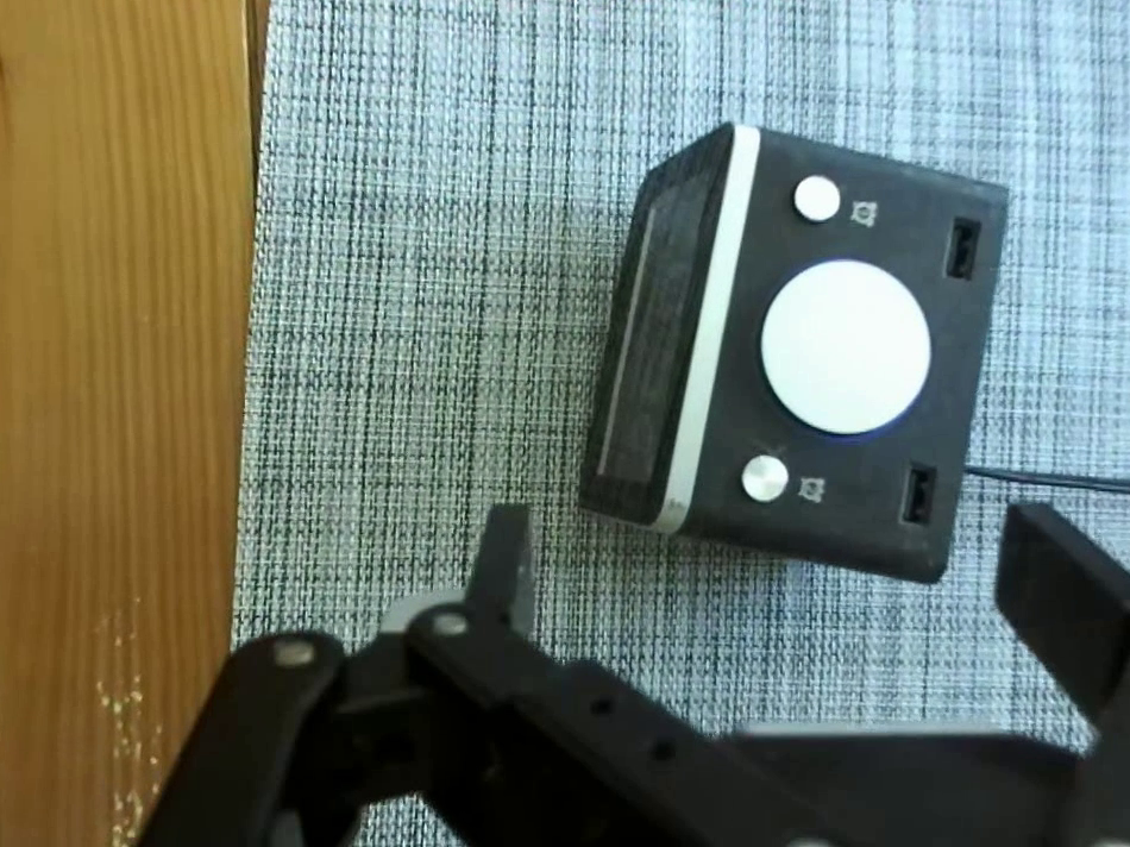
**Question:** To grasp the black boxy digital clock, what opening width is needed?
**Answer:** 10.0 centimeters.

**Question:** Compute the depth of the black boxy digital clock in camera coordinates.
**Answer:** 20.0 centimeters.

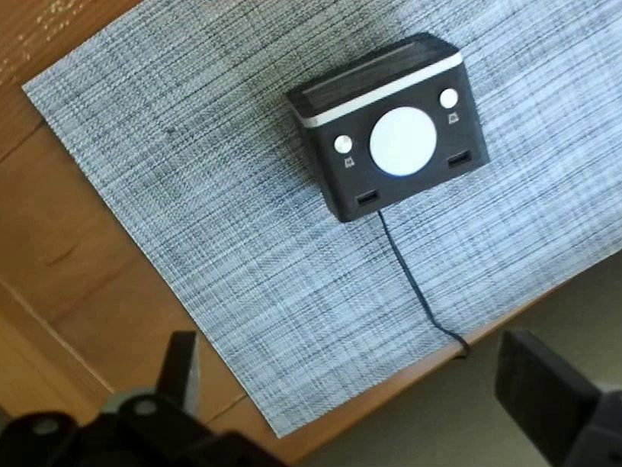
**Question:** To grasp the clock, what opening width is needed?
**Answer:** 9.9 centimeters.

**Question:** Compute the depth of the clock in camera coordinates.
**Answer:** 33.0 centimeters.

